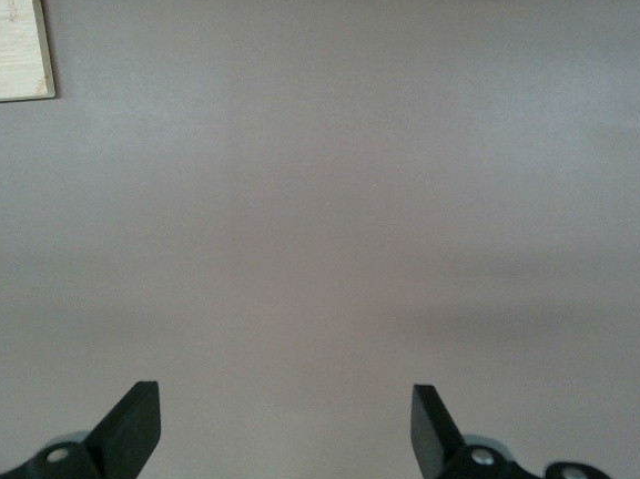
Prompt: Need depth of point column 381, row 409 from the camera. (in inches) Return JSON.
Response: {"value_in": 24.2}

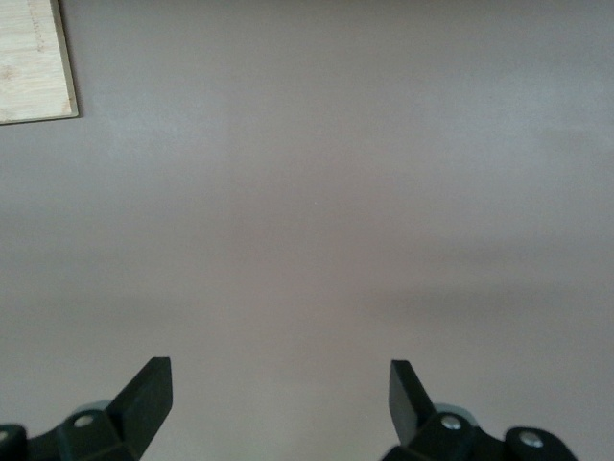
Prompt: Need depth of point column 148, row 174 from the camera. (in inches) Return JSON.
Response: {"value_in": 22.1}

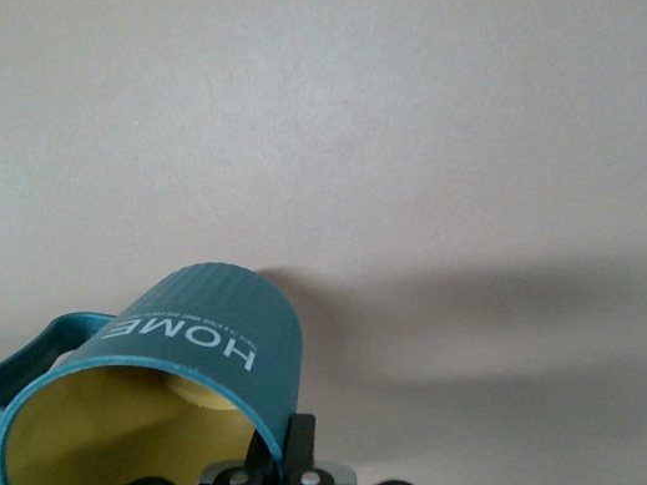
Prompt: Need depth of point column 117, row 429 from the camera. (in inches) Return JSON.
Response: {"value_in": 7.0}

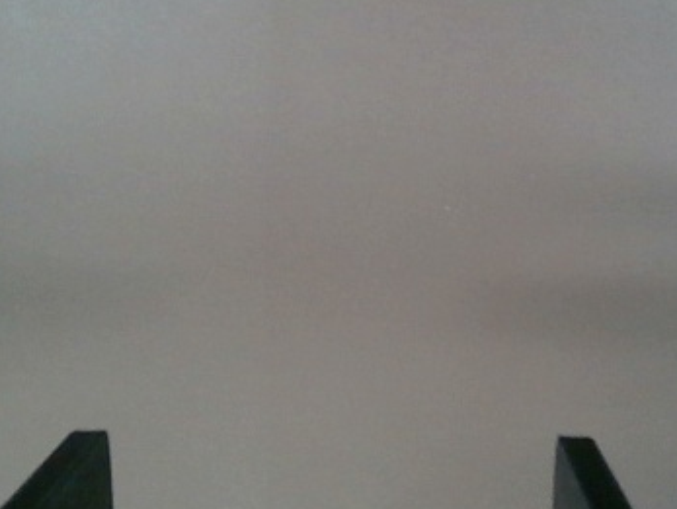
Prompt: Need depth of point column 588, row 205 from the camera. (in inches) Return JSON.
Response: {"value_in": 20.9}

